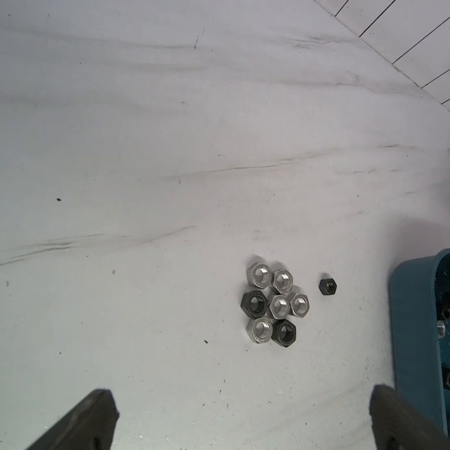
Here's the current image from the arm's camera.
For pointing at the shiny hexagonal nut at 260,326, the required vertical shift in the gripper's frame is down.
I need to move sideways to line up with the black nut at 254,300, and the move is 2.5 centimeters right.
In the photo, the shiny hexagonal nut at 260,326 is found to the right of the gripper.
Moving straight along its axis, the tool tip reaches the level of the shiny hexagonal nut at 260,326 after 15.3 centimeters.
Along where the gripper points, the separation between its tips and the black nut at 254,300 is 16.5 centimeters.
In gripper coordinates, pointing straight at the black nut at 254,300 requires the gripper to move down.
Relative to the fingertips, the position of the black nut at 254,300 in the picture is higher.
